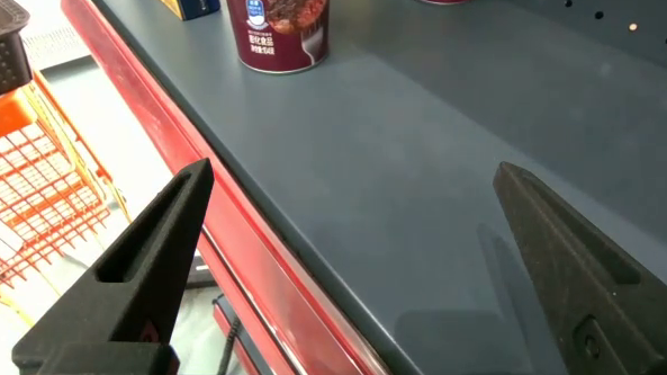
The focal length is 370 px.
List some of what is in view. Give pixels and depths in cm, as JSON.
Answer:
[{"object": "smooth grey shelf", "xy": [422, 150], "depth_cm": 21.2}]

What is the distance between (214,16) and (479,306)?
0.992 feet

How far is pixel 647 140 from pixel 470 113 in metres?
0.104

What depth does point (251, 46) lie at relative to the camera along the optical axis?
248mm

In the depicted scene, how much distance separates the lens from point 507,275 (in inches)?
6.39

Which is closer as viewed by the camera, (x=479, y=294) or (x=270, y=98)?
(x=479, y=294)

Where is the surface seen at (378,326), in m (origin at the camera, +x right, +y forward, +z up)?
(0.018, 0.151, -0.056)

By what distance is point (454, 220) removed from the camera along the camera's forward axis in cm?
18.1

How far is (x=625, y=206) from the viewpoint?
191 mm

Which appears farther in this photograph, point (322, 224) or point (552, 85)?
point (552, 85)

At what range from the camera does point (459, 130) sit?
0.738 feet

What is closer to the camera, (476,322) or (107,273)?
(107,273)

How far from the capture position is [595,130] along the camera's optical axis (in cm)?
22.6

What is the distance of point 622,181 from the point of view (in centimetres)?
20.0

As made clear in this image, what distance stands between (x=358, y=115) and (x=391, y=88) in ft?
0.125

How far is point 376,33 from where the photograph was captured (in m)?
0.302

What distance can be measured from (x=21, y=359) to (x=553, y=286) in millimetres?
114

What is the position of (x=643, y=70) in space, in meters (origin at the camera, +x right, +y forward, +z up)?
(0.230, 0.271, 0.087)
